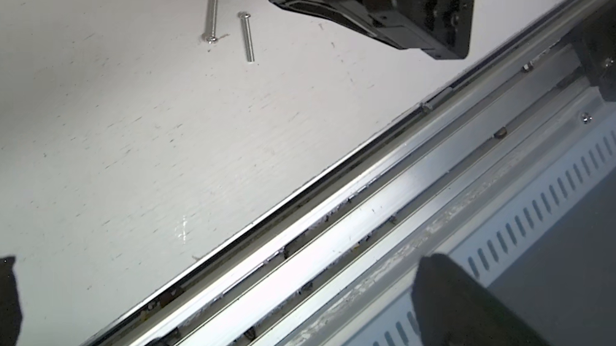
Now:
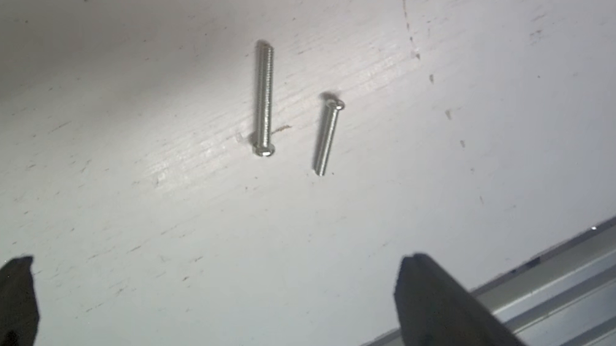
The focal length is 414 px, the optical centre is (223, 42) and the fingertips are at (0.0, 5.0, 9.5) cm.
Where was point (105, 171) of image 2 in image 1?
[116, 65]
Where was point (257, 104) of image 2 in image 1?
[208, 11]
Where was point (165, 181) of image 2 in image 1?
[154, 71]
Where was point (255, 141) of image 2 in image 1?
[207, 36]
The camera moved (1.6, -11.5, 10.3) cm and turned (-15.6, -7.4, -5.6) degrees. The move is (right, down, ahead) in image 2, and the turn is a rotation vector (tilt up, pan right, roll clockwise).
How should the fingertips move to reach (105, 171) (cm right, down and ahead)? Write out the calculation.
Match in image 1: (116, 65)
Lens distortion: small
With the camera's turn undone = (116, 65) rotated by (15.6, 7.4, 5.6) degrees = (174, -56)
Disparity in y = -56 - 171 = -227 px
Pixels from centre = -56 - 42 = -98 px
Depth = (focal length × move down - pixels from centre × move ahead) / disparity = (414 × (-11.5) - (-98) × 10.3) / (-227) = (-4761 - (-1009.4)) / (-227) = -3751.6 / (-227) = 16.5 cm
Right of the camera ≈ -4.7 cm
Down from the camera ≈ 4.8 cm
Offset = (right, down, depth) - fingertips = (-4.7, 4.8, 16.5) - (0.0, 5.0, 9.5) = (-4.7, -0.2, 7.0) cm
Would closing now pinch that exact spot? no
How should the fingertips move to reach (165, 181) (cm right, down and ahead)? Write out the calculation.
Match in image 1: (154, 71)
Lens distortion: small
With the camera's turn undone = (154, 71) rotated by (15.6, 7.4, 5.6) degrees = (211, -47)
Disparity in y = -47 - 181 = -228 px
Pixels from centre = -47 - 42 = -89 px
Depth = (focal length × move down - pixels from centre × move ahead) / disparity = (414 × (-11.5) - (-89) × 10.3) / (-228) = (-4761 - (-916.7)) / (-228) = -3844.3 / (-228) = 16.9 cm
Right of the camera ≈ -2.3 cm
Down from the camera ≈ 5.3 cm
Offset = (right, down, depth) - fingertips = (-2.3, 5.3, 16.9) - (0.0, 5.0, 9.5) = (-2.3, 0.3, 7.4) cm
Would closing now pinch that exact spot? no
